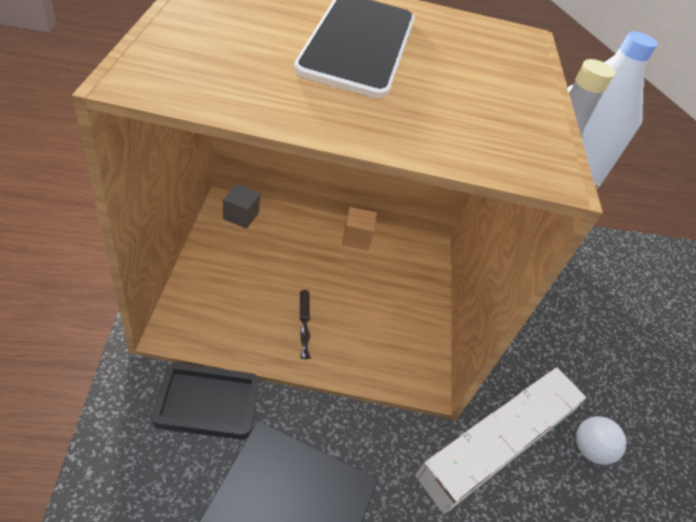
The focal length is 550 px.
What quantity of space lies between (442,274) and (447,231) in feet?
0.232

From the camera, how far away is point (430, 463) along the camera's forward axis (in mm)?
513

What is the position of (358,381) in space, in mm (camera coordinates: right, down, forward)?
(11, 128, 588)

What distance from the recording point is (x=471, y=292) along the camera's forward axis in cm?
60.2

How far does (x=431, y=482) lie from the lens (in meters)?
0.516

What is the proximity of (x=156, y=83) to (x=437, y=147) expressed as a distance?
195mm

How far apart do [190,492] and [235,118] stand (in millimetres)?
334

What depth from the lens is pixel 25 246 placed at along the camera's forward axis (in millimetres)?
1747

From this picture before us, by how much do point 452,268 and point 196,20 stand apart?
0.426 metres

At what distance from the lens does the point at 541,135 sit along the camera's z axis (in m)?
0.416

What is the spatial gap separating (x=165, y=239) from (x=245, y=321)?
0.123m

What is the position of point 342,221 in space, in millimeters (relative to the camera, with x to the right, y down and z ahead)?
(-7, -53, 747)

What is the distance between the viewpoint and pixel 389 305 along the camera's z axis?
26.16 inches

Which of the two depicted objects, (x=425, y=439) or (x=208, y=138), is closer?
(x=425, y=439)

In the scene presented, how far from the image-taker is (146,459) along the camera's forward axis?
0.506m

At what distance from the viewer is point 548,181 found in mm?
377

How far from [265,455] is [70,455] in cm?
19.3

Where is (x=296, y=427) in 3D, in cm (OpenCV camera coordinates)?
(-5.1, 16.5, 55.1)

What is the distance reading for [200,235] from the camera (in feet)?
2.250
